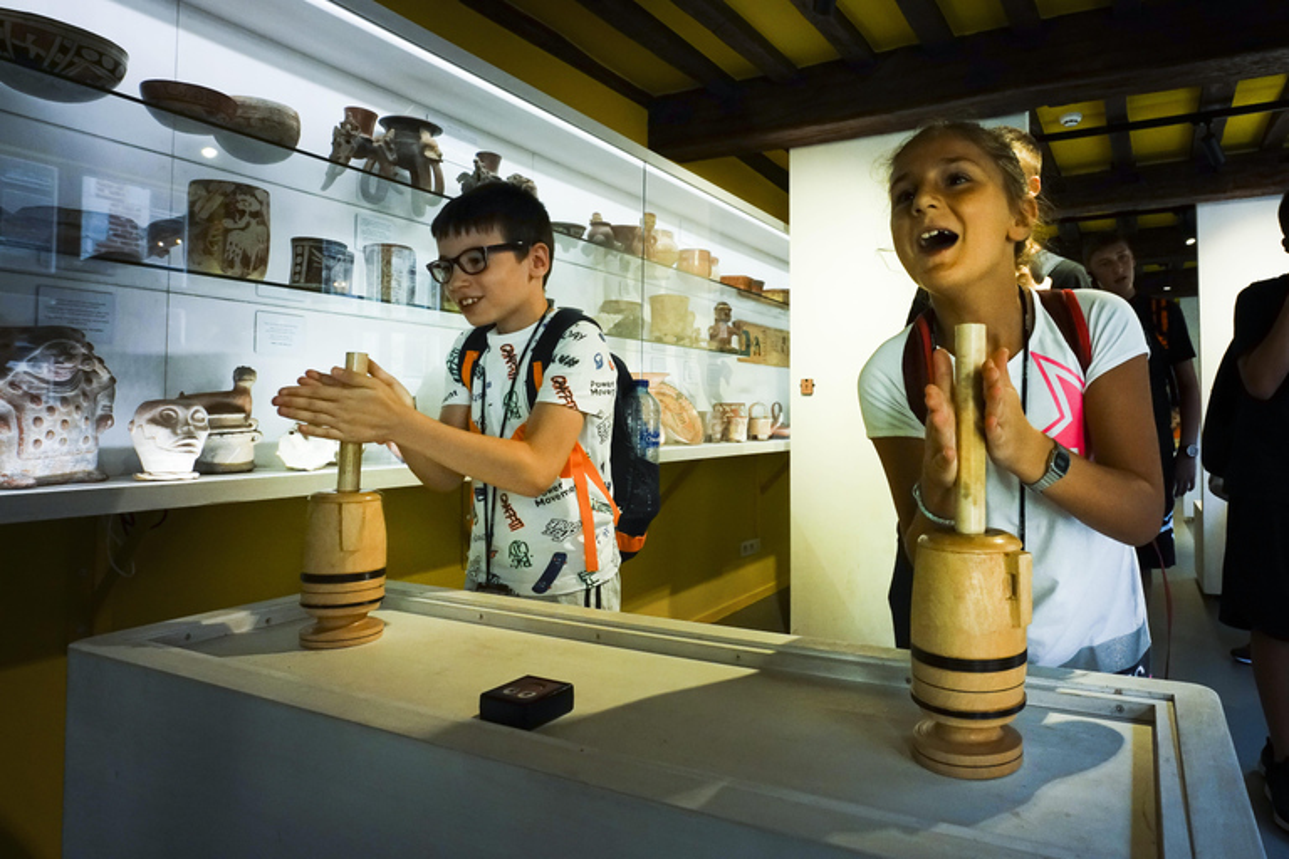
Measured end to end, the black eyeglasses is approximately 0.4ft.
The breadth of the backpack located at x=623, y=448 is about 0.8ft.
